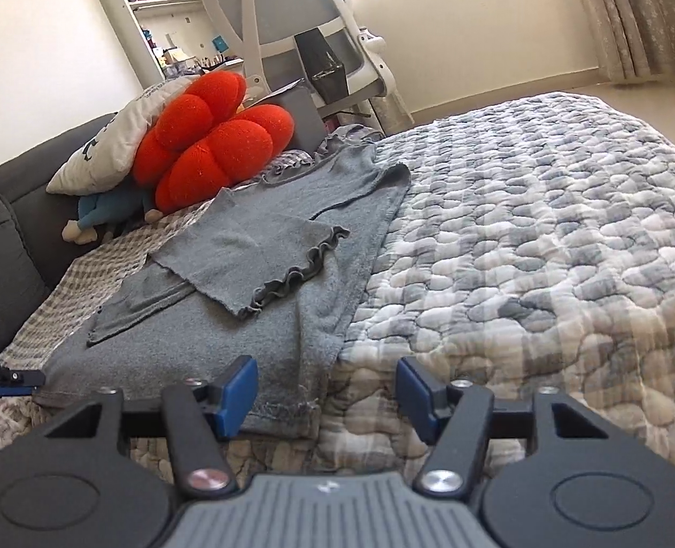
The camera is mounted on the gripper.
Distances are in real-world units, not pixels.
Operator: Please compute the straight-line distance between point (x=500, y=426) and point (x=22, y=69).
Robot: About 163.5 centimetres.
Operator: Let me know whether point (x=193, y=233) is farther from the camera than 100 centimetres. (yes/no)
Robot: No.
Operator: How far back is point (x=187, y=66) relative to point (x=243, y=193), as seen by the camera?
Robot: About 95.6 centimetres.
